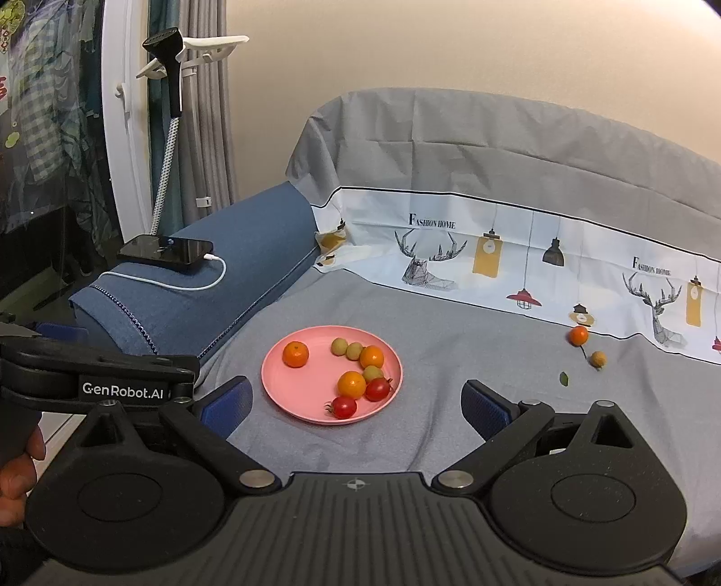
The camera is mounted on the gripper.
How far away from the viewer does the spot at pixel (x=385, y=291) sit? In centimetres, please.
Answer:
roughly 70.5 centimetres
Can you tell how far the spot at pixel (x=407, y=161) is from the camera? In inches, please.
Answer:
roughly 30.3 inches
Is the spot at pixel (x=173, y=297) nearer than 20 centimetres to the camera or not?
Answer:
no
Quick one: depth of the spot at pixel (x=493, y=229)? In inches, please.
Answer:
roughly 29.6 inches
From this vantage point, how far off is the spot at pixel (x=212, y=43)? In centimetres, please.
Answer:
roughly 61.6 centimetres
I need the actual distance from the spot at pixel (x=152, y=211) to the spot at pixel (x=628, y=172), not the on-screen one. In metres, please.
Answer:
roughly 1.418 metres
